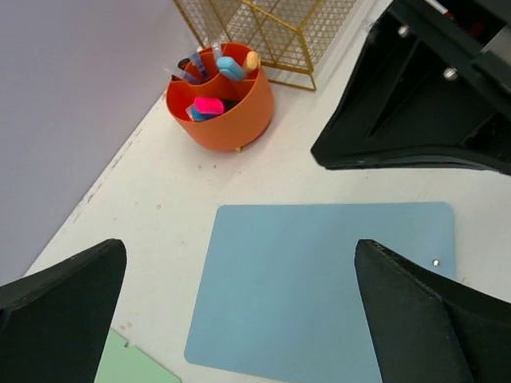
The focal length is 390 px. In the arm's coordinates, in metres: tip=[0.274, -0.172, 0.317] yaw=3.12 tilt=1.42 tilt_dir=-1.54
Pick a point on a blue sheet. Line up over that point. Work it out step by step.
Blue sheet: pixel (320, 298)
Spot straight below the gripper: (354, 361)
Offset right in the picture ≈ -0.031 m
Offset up in the picture ≈ 0.070 m
Picture right, in the arm's axes = (cos(yaw), sin(yaw)) = (cos(3.12), sin(3.12)) = (-1.000, 0.022)
Picture up, in the arm's axes = (-sin(yaw), cos(yaw)) = (-0.022, -1.000)
Move = offset right · picture right + offset up · picture up = -0.031 · (-1.000, 0.022) + 0.070 · (-0.022, -1.000) = (0.029, -0.071) m
Goal = tip + move = (0.274, -0.172) + (0.029, -0.071) = (0.303, -0.243) m
Length of the move = √(0.029² + (-0.071)²) = 0.077 m
Lined up before the move (within 0.02 m)? 0.077 ≥ 0.02, so no
